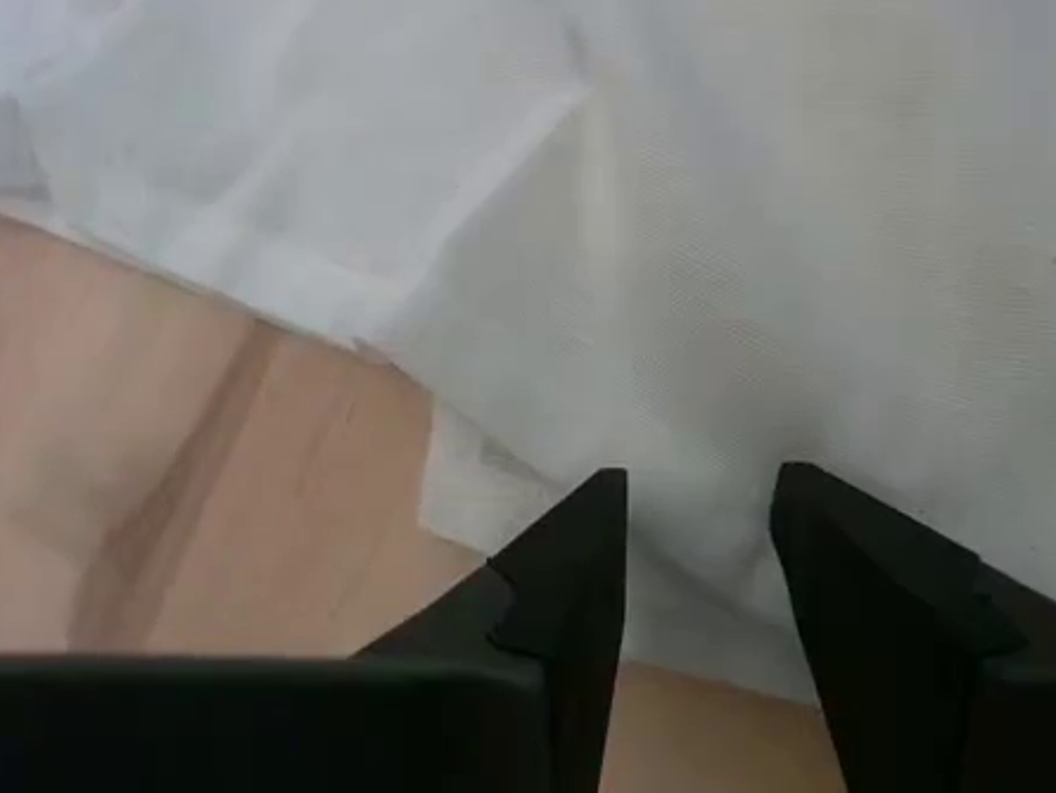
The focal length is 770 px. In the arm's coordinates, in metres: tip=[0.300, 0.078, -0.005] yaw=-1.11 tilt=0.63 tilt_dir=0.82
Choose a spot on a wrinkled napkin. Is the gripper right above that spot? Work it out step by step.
Wrinkled napkin: pixel (869, 250)
Going straight down, the gripper lands at: (714, 509)
Error right in the image ~ 0.024 m
Error up in the image ~ 0.038 m
Image right, in the arm's axes = (cos(yaw), sin(yaw)) = (cos(-1.11), sin(-1.11)) = (0.445, -0.896)
Image up, in the arm's axes = (-sin(yaw), cos(yaw)) = (0.896, 0.445)
Move = error right * image right + error up * image up = 0.024 * (0.445, -0.896) + 0.038 * (0.896, 0.445) = (0.045, -0.005) m
Goal = tip + move = (0.300, 0.078) + (0.045, -0.005) = (0.345, 0.073) m
Distance to move = sqrt(0.045**2 + (-0.005)**2) = 0.045 m
Lined up (within 0.02 m)? 0.045 >= 0.02, so no
